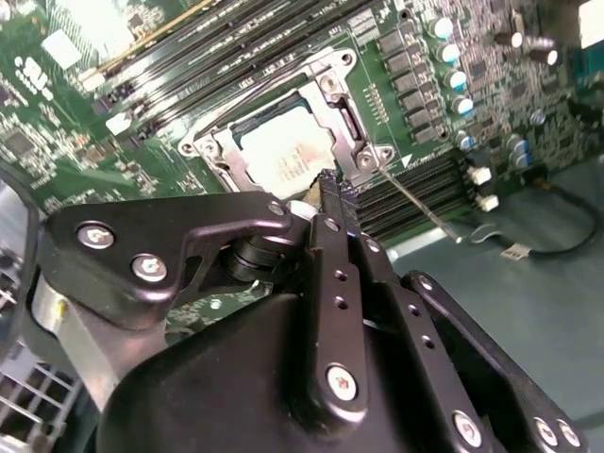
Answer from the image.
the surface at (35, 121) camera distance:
188 mm.
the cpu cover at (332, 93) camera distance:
185 mm.
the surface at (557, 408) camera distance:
86 mm.
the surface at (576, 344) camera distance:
153 mm.
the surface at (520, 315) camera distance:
174 mm.
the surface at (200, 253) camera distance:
92 mm.
